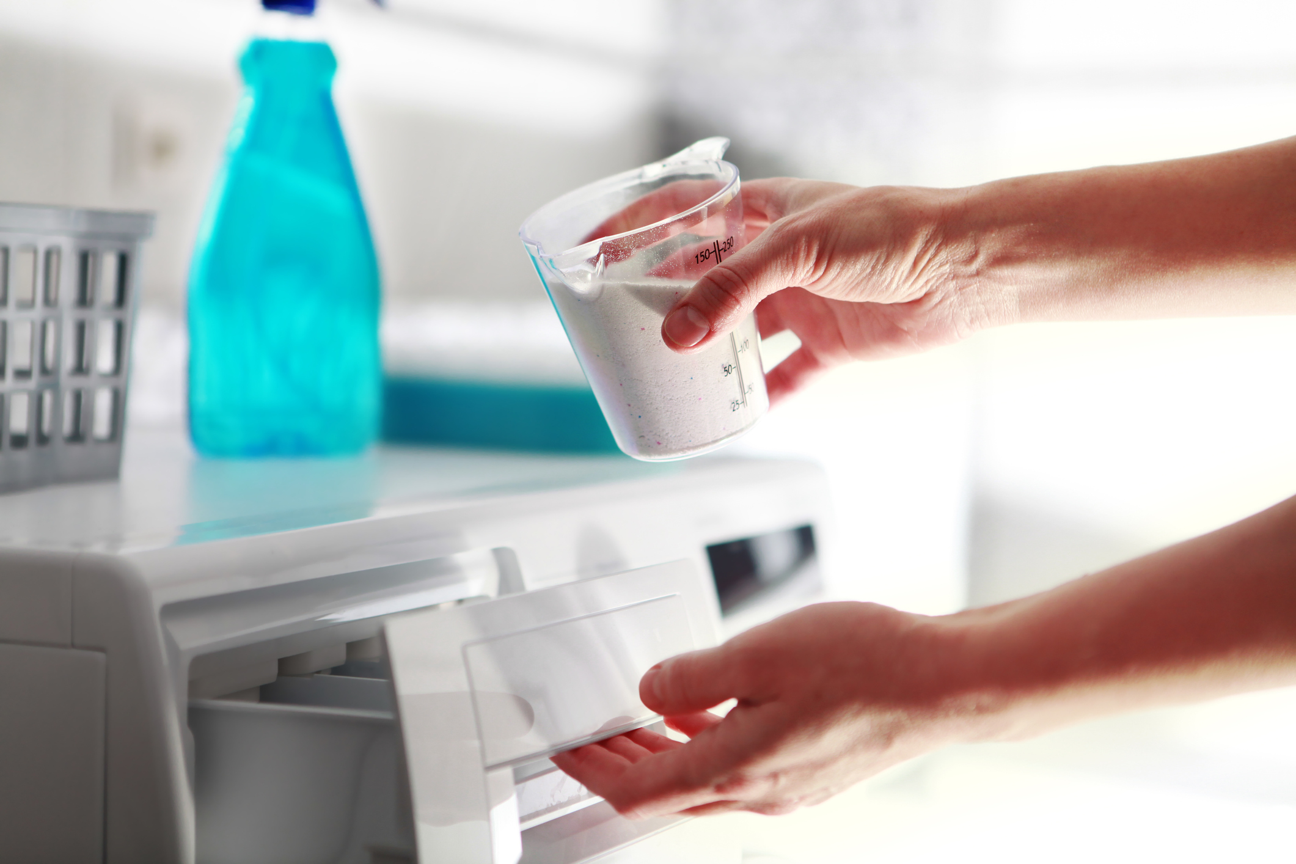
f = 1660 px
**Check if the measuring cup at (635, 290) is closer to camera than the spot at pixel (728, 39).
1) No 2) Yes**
2)

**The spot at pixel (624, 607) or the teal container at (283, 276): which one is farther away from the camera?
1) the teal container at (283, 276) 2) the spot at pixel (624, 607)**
1)

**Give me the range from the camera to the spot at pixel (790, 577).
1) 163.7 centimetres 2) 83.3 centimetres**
2)

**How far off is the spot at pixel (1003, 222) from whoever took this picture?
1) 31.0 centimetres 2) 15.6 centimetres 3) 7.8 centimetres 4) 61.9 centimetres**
4)

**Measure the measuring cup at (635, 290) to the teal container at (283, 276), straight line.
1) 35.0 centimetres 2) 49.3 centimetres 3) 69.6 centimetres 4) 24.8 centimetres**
1)

